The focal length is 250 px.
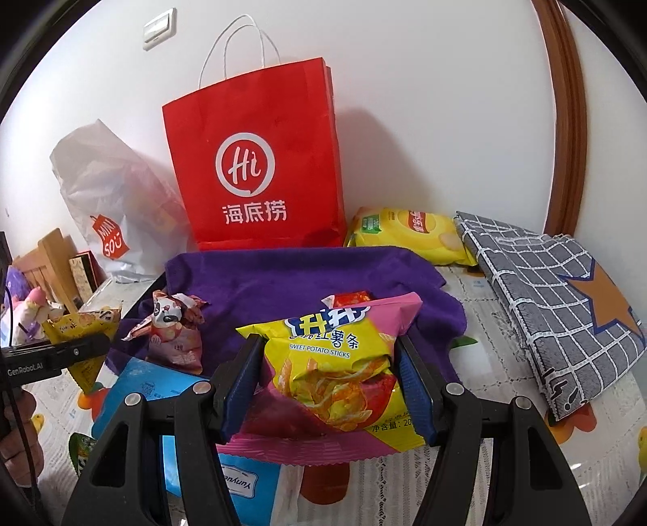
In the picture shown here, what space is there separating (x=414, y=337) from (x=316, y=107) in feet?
0.81

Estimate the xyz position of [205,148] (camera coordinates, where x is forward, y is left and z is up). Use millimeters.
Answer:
(261, 158, 163)

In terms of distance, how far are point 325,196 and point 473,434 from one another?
0.27m

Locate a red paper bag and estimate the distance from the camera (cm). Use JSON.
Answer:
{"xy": [259, 170], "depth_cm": 27.4}

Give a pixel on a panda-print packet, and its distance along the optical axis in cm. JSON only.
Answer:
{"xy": [174, 328], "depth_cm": 19.7}

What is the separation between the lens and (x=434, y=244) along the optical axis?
31.6 centimetres

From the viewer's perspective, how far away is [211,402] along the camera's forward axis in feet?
0.22

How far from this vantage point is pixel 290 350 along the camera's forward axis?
9.8 centimetres

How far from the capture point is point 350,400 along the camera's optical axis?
0.296 feet

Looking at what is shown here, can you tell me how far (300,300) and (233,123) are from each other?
9.05 inches

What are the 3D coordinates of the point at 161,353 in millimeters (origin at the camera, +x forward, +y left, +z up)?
(187, 157, -73)

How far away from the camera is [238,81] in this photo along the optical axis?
208mm

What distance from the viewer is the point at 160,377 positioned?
5.35 inches

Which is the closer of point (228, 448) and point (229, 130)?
point (228, 448)

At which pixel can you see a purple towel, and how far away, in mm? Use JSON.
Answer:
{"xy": [291, 275], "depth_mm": 326}

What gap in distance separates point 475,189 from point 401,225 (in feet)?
0.60

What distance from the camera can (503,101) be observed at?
0.898ft

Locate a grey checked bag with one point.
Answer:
(558,300)

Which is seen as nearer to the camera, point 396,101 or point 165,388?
point 165,388

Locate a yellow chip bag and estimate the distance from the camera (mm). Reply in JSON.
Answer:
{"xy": [409, 235], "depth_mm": 326}

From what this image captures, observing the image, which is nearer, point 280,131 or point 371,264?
point 280,131

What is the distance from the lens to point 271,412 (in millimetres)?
90
